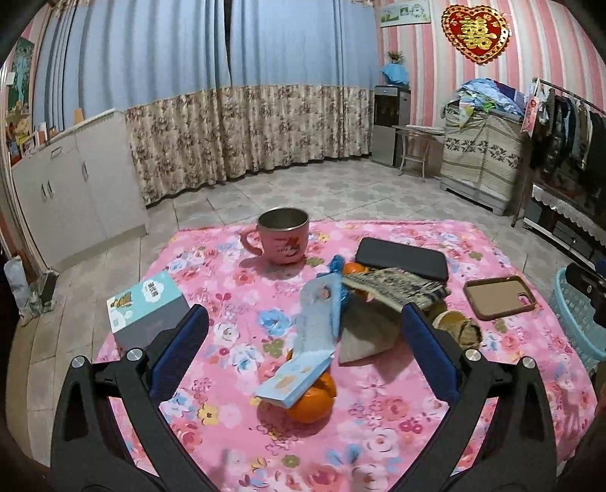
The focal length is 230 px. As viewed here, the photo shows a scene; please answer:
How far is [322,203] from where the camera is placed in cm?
170.5

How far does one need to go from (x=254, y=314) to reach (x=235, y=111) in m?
2.143

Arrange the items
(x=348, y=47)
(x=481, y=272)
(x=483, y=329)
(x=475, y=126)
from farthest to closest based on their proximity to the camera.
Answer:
1. (x=348, y=47)
2. (x=475, y=126)
3. (x=481, y=272)
4. (x=483, y=329)

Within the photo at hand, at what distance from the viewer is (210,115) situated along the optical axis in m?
1.784

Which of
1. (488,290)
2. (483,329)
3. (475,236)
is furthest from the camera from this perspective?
(475,236)

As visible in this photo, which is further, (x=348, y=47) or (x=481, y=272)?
(x=348, y=47)

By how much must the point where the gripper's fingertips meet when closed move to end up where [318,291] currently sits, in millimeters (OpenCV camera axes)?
(16, 17, 101)

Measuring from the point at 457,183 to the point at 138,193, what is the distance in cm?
273.8

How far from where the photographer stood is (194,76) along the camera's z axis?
5.006 feet

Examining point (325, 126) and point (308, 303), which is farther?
point (325, 126)

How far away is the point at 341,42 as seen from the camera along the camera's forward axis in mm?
1976

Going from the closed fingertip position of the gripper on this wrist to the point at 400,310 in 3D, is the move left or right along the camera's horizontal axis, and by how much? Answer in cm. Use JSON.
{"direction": "right", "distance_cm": 8.5}

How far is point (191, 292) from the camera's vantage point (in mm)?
313

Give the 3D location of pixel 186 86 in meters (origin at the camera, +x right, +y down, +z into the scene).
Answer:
(-1.020, -1.356, 1.533)

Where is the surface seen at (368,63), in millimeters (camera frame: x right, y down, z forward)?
(838, -2261, 2268)

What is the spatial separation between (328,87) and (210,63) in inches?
52.60

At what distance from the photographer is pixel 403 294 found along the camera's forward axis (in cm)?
20.9

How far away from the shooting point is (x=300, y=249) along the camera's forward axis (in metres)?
0.348

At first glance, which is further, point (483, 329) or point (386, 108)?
point (386, 108)

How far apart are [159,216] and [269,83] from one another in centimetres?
162.9

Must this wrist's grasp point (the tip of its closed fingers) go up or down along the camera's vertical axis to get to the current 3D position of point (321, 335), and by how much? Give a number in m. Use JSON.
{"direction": "down", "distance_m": 0.055}

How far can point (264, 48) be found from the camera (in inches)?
66.92

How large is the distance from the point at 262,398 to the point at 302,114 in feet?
8.570

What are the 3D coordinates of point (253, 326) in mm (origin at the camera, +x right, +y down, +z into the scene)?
(-60, 103, 267)

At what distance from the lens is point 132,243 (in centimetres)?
132.5

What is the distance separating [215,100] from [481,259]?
219.5 cm

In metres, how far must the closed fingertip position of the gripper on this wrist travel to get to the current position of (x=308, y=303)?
0.108
